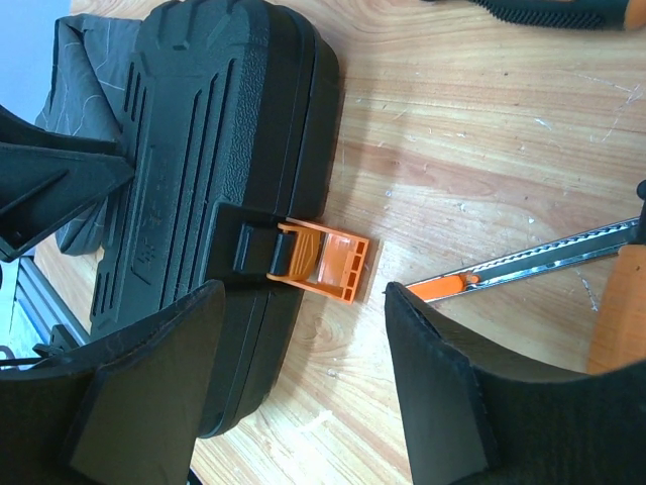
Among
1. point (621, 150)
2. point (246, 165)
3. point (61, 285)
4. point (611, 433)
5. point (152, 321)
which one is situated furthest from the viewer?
point (61, 285)

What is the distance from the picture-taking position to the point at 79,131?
0.415 meters

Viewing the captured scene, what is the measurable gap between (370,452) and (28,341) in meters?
0.599

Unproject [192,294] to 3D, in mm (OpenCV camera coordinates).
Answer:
(-42, 18, 128)

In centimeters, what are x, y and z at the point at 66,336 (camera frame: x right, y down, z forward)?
(-31.0, 11.9, 47.4)

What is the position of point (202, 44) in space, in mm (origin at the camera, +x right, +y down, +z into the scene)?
(-60, -99, 198)

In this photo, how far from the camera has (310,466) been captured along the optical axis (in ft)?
0.753

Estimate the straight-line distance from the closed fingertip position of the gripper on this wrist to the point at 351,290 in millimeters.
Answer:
64

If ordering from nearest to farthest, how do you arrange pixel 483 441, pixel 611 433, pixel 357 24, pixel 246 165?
pixel 611 433
pixel 483 441
pixel 246 165
pixel 357 24

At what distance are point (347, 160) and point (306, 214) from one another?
3.9 cm

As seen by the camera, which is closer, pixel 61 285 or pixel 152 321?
pixel 152 321

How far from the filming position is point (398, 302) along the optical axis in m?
0.126

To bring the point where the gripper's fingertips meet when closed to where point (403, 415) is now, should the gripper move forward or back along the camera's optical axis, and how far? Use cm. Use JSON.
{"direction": "back", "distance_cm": 3.1}

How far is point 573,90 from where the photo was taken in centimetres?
15.2

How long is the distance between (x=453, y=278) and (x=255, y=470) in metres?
0.191

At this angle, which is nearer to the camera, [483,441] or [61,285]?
[483,441]

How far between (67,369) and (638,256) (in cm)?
15.4

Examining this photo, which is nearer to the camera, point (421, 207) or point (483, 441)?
point (483, 441)

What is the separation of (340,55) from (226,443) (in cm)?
27.0

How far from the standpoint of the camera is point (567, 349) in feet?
0.492

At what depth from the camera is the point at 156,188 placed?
0.739ft

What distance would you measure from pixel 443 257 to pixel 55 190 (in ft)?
0.724

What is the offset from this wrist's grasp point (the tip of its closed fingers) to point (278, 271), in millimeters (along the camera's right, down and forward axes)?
(-16, -3, 58)

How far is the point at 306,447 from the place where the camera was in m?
0.232

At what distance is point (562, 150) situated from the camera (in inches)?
6.04

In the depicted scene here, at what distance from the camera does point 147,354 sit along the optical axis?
0.084m

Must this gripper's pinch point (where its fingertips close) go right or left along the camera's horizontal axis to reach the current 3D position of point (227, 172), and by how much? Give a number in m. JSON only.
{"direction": "left", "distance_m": 0.036}
